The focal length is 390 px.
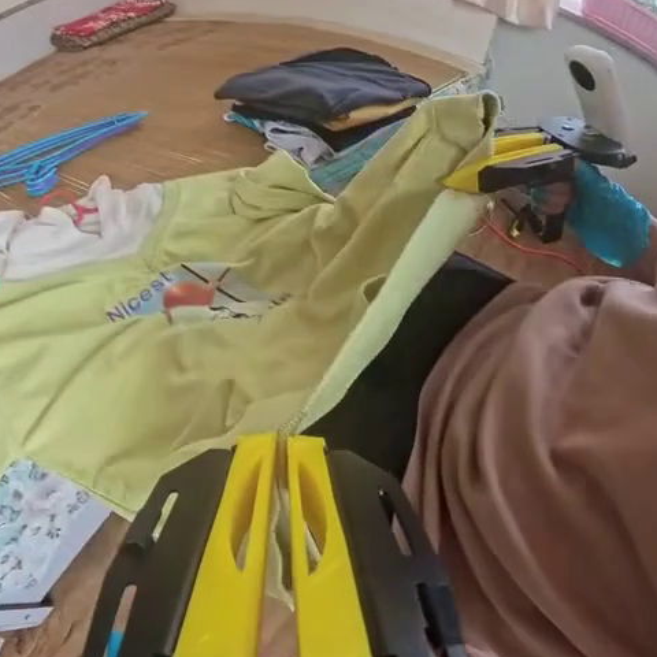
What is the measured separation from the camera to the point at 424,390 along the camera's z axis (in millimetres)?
307

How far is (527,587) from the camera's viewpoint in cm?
17.2

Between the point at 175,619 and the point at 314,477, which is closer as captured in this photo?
the point at 175,619

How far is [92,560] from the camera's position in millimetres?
694

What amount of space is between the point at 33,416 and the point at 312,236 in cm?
38.9

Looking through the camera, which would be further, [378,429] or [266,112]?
[266,112]

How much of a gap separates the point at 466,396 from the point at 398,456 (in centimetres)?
7.7

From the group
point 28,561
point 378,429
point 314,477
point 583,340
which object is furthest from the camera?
point 28,561

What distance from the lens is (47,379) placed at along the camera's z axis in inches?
13.88

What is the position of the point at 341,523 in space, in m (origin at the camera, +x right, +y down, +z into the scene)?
(0.004, 0.044, 0.081)

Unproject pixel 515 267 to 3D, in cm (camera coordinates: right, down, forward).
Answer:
(71.0, -25.9, 142.0)

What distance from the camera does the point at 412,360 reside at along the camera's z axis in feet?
1.155

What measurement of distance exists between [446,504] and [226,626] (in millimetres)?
229

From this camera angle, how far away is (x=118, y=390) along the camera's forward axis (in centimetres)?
38.1

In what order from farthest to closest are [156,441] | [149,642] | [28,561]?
[28,561] > [156,441] > [149,642]

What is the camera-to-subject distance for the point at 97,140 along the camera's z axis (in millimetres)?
748

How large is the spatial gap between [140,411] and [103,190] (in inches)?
15.98

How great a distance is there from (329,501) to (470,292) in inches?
13.50

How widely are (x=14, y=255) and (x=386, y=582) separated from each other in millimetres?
602

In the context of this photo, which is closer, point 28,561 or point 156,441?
point 156,441

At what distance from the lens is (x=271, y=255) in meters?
0.502

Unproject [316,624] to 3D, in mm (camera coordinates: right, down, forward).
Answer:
(-1, 53, 56)

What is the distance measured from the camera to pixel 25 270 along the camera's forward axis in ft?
1.433
